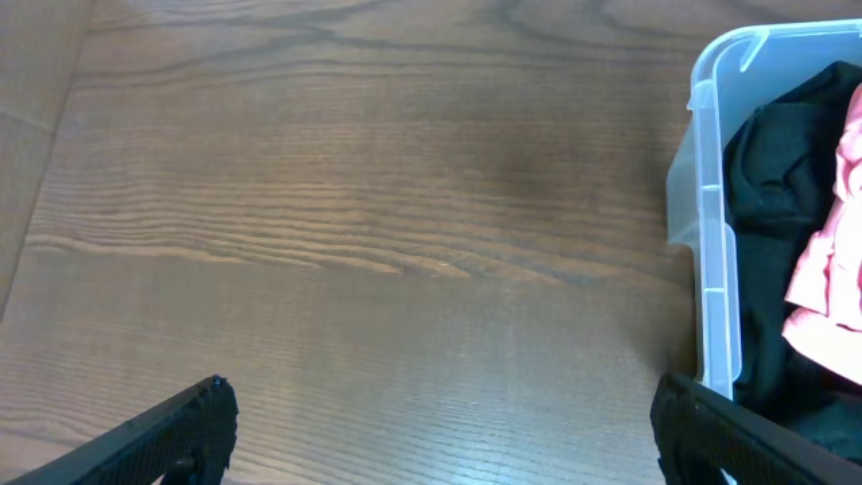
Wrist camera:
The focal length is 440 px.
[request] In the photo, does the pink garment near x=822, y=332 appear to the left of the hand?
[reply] no
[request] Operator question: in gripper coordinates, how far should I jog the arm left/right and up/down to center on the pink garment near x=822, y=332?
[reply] 8.0in to the right and 2.7in down
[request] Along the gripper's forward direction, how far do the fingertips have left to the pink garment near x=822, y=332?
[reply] approximately 4.5in
